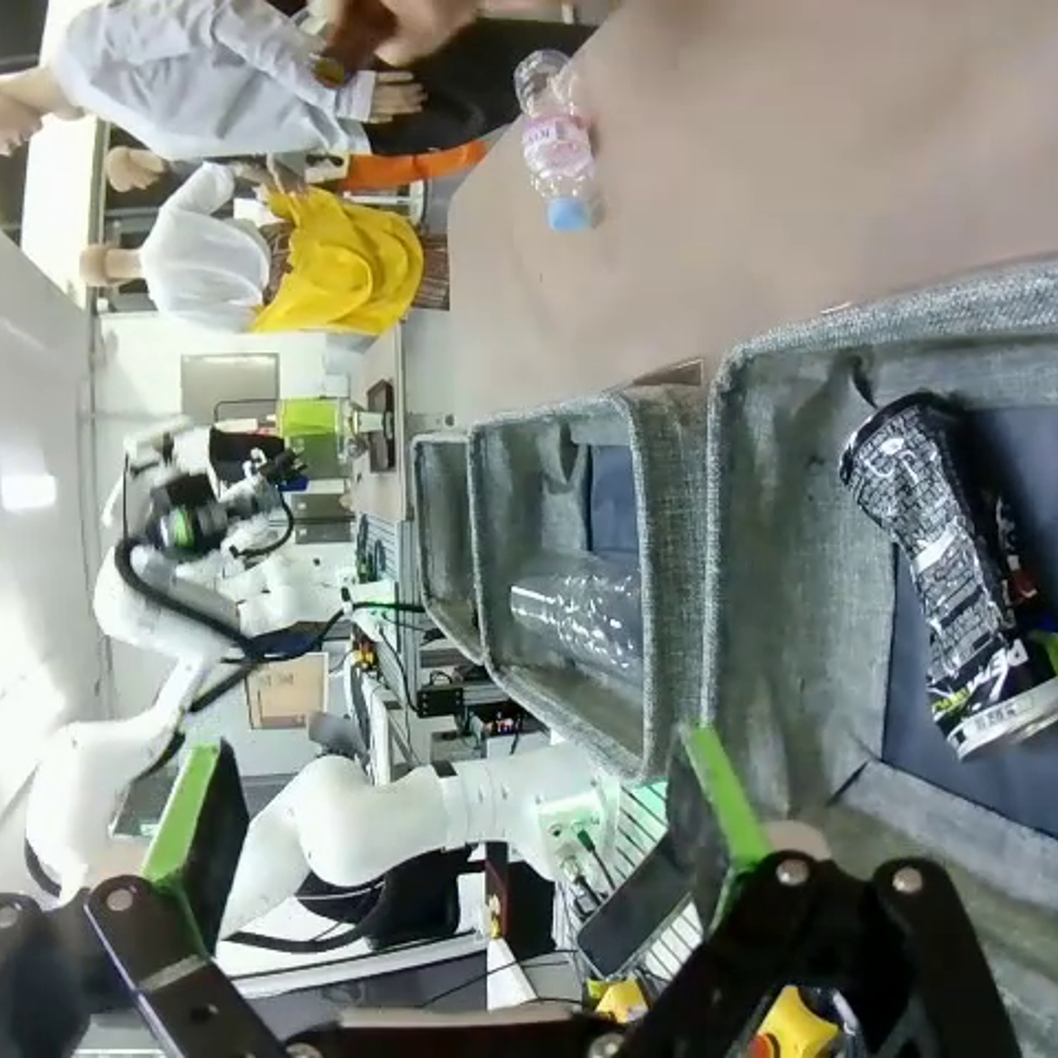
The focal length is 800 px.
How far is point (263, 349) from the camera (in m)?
5.197
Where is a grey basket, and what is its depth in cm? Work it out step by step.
Pixel: (439, 508)
Opposite edges: (436, 435), (451, 639)
Apparent size = √((451 − 436)² + (639 − 435)²) = 205 px
Real size ≈ 24.0 cm
Distance from the camera = focal length × real size / apparent size = 800 × 24.0 / 205 = 93.7 cm
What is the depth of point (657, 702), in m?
0.392
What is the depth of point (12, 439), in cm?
372.6
